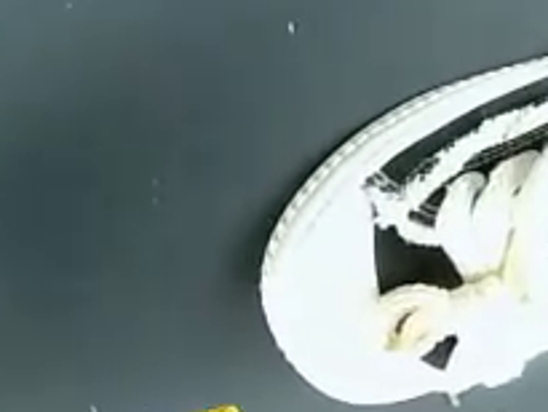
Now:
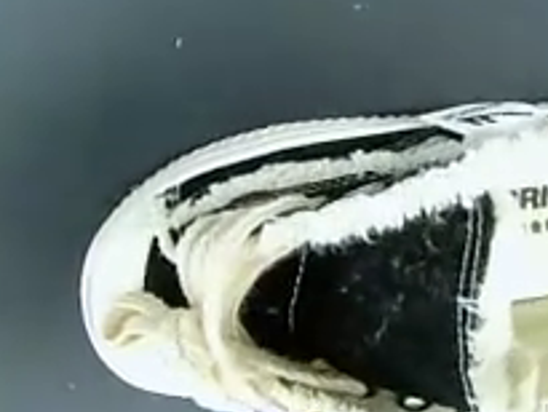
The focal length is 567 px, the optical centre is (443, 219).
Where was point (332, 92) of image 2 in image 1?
[475, 46]
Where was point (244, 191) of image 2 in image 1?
[476, 150]
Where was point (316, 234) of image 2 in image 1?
out of view
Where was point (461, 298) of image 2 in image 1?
out of view
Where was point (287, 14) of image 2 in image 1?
out of view
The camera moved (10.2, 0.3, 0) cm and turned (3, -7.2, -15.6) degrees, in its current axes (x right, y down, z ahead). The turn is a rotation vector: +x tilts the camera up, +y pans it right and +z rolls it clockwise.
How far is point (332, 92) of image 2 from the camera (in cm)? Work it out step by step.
In image 1: (475, 46)
Lens distortion: too large to triangulate
Depth by eye: about 22.1 cm
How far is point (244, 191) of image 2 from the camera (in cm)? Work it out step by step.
In image 1: (476, 150)
Lens distortion: too large to triangulate
Depth by eye: about 17.3 cm
